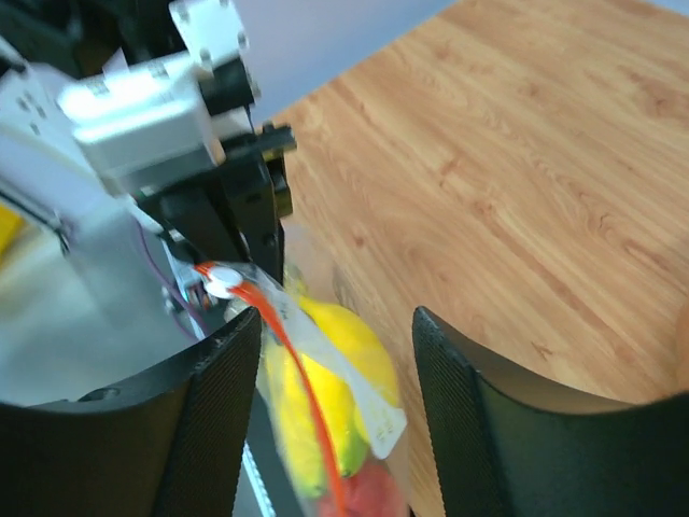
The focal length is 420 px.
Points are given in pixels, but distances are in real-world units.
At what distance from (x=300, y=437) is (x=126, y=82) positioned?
0.764ft

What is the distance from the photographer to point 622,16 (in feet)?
2.103

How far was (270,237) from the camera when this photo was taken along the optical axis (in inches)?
8.69

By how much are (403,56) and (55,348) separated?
29.92 inches

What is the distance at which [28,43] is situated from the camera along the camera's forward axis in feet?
0.708

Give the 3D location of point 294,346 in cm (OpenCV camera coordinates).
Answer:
(-2.5, 4.9, 23.1)

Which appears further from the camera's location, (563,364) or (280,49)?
(280,49)

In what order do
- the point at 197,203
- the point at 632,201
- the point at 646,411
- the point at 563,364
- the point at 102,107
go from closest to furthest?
the point at 646,411 → the point at 102,107 → the point at 197,203 → the point at 563,364 → the point at 632,201

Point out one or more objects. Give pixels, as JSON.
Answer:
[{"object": "bag", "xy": [323, 366]}]

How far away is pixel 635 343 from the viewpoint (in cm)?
41.7

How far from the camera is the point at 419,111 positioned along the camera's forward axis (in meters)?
0.668

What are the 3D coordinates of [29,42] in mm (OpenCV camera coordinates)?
(-161, -111, 215)

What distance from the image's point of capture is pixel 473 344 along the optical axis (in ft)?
0.339

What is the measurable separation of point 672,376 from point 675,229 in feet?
0.551

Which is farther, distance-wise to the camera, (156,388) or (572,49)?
(572,49)

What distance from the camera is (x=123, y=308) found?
0.642 meters

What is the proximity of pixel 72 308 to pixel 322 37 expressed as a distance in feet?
2.102

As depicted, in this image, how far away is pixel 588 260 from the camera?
0.472 meters
